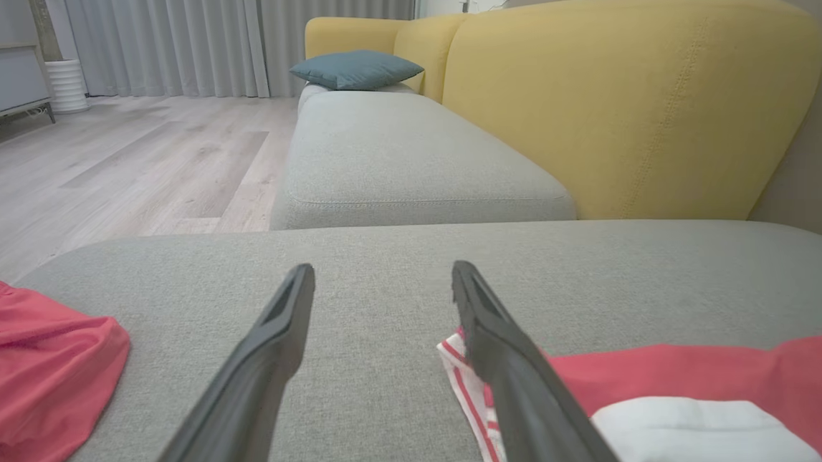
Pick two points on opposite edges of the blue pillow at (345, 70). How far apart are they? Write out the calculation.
True size ≈ 65.0 cm
Edges: (290, 70), (422, 70)
Size in pixels = 422 − 290 = 132 px
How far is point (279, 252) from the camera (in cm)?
36.3
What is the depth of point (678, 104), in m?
0.518
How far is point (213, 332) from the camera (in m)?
0.258
